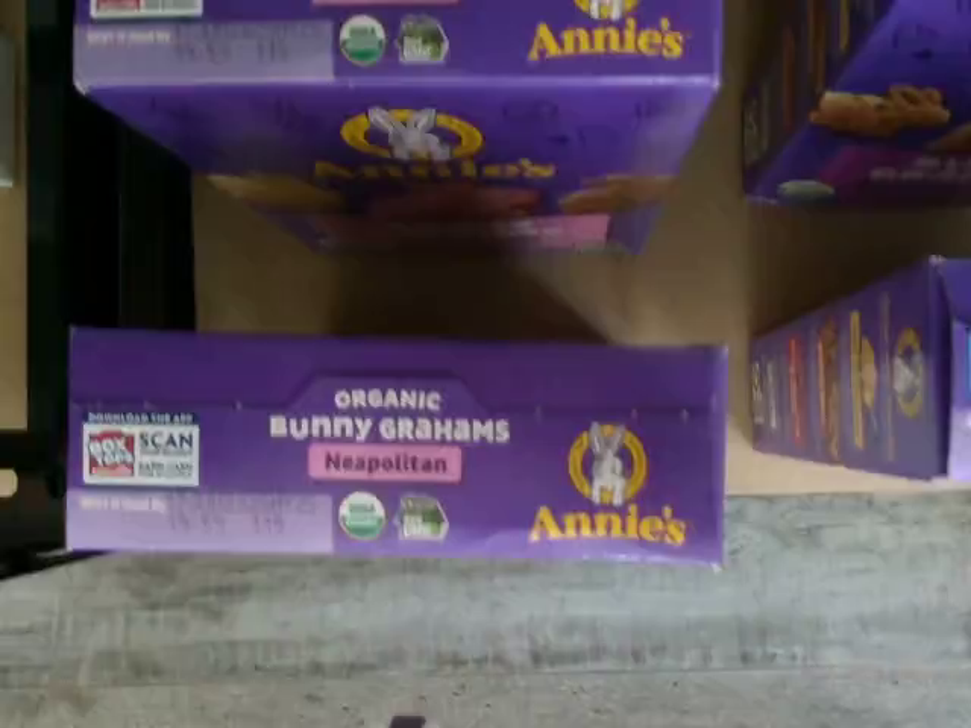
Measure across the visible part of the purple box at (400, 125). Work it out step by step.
True span ≈ 13.2 cm
Endpoints: (132, 125), (698, 125)
Span in pixels = 698 − 132 = 566 px
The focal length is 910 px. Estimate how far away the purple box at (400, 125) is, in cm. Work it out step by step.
Distance from the camera = focal length × true span ÷ span in pixels = 910 × 13.2 ÷ 566 = 21.2 cm
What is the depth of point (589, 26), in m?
0.18
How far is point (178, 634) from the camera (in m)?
0.47
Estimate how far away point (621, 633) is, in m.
0.45
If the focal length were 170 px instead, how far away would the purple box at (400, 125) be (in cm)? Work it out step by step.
Distance from the camera = focal length × true span ÷ span in pixels = 170 × 13.2 ÷ 566 = 4.0 cm
